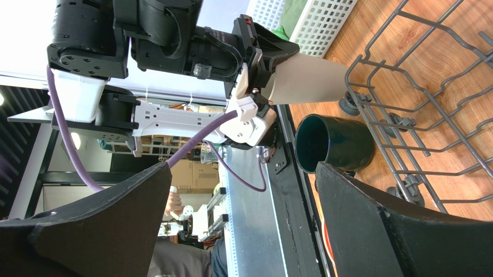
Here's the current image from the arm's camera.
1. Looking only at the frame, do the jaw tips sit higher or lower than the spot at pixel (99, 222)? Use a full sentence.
In the frame, the jaw tips appear higher than the spot at pixel (99, 222).
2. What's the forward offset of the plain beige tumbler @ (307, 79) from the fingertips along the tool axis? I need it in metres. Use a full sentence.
Counting only the direction the gripper points, the plain beige tumbler @ (307, 79) is ahead of the jaw tips by 0.21 m.
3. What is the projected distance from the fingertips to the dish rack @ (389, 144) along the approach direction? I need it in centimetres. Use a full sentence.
The gripper's remaining advance to be level with the dish rack @ (389, 144) is 7 cm.
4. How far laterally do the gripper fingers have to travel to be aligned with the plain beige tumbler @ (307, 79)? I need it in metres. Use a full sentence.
In the left-right direction, the plain beige tumbler @ (307, 79) is displaced from the claw by 0.09 m right.
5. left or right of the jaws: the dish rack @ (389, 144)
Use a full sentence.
For alignment with the dish rack @ (389, 144), the direction of travel is right.
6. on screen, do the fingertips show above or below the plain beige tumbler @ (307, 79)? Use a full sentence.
The fingertips appear below the plain beige tumbler @ (307, 79) in the shot.
